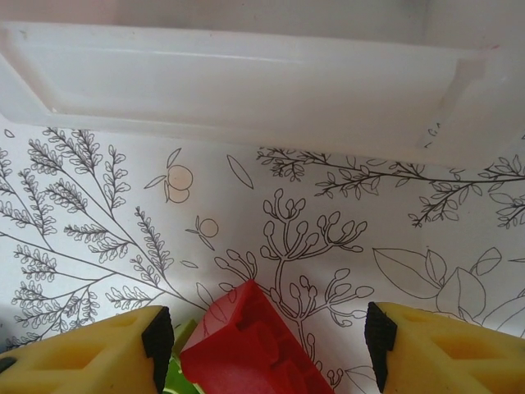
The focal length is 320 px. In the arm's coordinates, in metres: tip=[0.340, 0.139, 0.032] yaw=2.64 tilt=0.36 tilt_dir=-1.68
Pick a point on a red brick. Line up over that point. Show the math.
Red brick: pixel (247, 349)
Where the gripper would land: (269, 315)
Error right in the image ≈ -0.005 m
Error up in the image ≈ -0.004 m
Image right, in the arm's axes = (cos(yaw), sin(yaw)) = (cos(2.64), sin(2.64)) = (-0.877, 0.481)
Image up, in the arm's axes = (-sin(yaw), cos(yaw)) = (-0.481, -0.877)
Move = error right × image right + error up × image up = -0.005 × (-0.877, 0.481) + (-0.004) × (-0.481, -0.877) = (0.006, 0.001) m
Goal = tip + move = (0.340, 0.139) + (0.006, 0.001) = (0.346, 0.140) m
Distance to move = √(0.006² + 0.001²) = 0.006 m
Lined up before the move (within 0.02 m)? 0.006 < 0.02, so yes
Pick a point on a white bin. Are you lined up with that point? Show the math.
White bin: pixel (247, 82)
Where the gripper would land: (269, 315)
Error right in the image ≈ -0.001 m
Error up in the image ≈ 0.062 m
Image right, in the arm's axes = (cos(yaw), sin(yaw)) = (cos(2.64), sin(2.64)) = (-0.877, 0.481)
Image up, in the arm's axes = (-sin(yaw), cos(yaw)) = (-0.481, -0.877)
Move = error right × image right + error up × image up = -0.001 × (-0.877, 0.481) + 0.062 × (-0.481, -0.877) = (-0.029, -0.055) m
Goal = tip + move = (0.340, 0.139) + (-0.029, -0.055) = (0.311, 0.084) m
Distance to move = √((-0.029)² + (-0.055)²) = 0.062 m
Lined up (within 0.02 m)? 0.062 ≥ 0.02, so no
